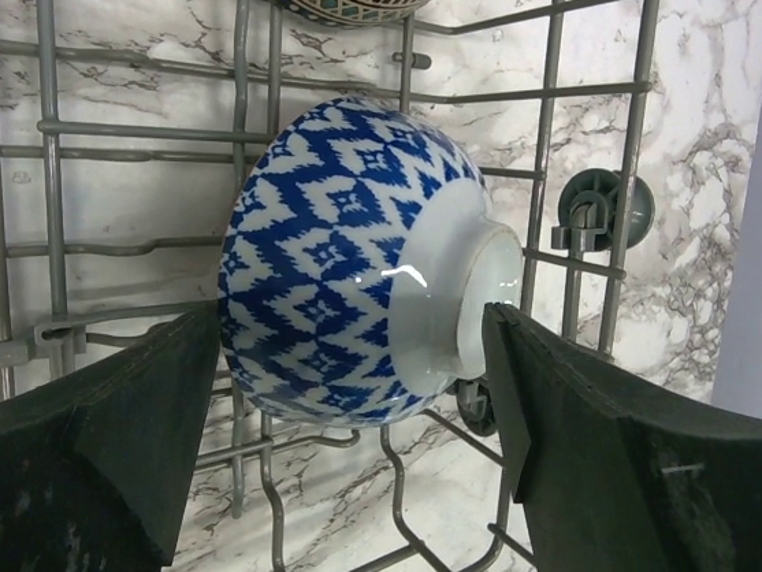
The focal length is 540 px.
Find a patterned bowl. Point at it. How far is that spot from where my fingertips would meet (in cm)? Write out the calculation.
Where the fingertips would meet: at (357, 318), depth ≈ 14.9 cm
Patterned bowl: at (367, 257), depth ≈ 13.4 cm
Ahead = object depth − fingertip depth = 13.4 − 14.9 = -1.5 cm
Right of the fingertips ≈ 0.3 cm
Down from the fingertips ≈ -1.7 cm
Distance = √(ahead² + right² + down²) = √((-1.5)² + 0.3² + (-1.7)²) = 2.3 cm
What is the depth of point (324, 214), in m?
0.134
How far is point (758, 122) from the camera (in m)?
0.472
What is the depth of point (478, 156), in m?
0.268
